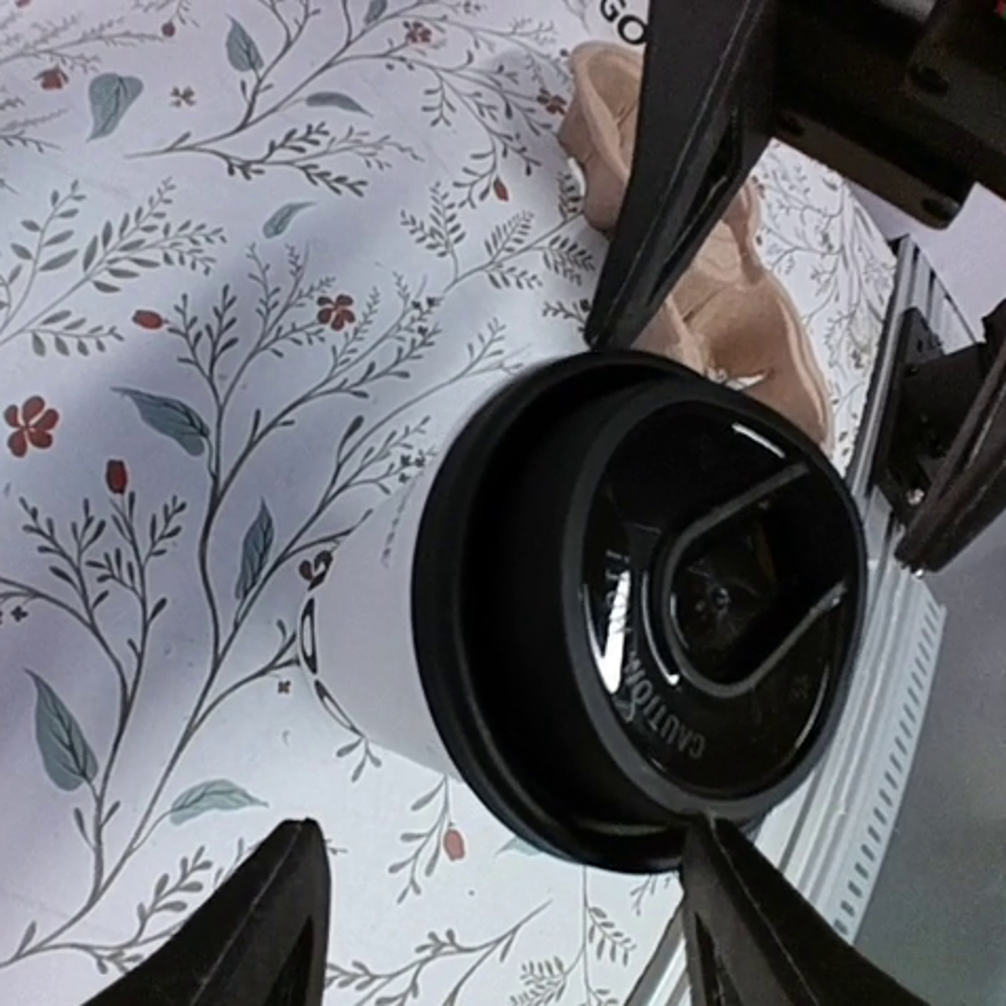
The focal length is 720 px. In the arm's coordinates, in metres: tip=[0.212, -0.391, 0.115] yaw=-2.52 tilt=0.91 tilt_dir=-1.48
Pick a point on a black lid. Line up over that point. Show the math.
Black lid: at (640, 585)
Where the gripper would land: (289, 779)
Error right in the image ≈ 0.014 m
Error up in the image ≈ 0.039 m
Image right, in the arm's axes = (cos(yaw), sin(yaw)) = (cos(-2.52), sin(-2.52)) = (-0.813, -0.582)
Image up, in the arm's axes = (-sin(yaw), cos(yaw)) = (0.582, -0.813)
Move = error right * image right + error up * image up = 0.014 * (-0.813, -0.582) + 0.039 * (0.582, -0.813) = (0.011, -0.040) m
Goal = tip + move = (0.212, -0.391) + (0.011, -0.040) = (0.223, -0.431) m
Length of the move = sqrt(0.011^2 + (-0.040)^2) = 0.041 m
Lined up before the move (within 0.02 m)? 0.041 >= 0.02, so no
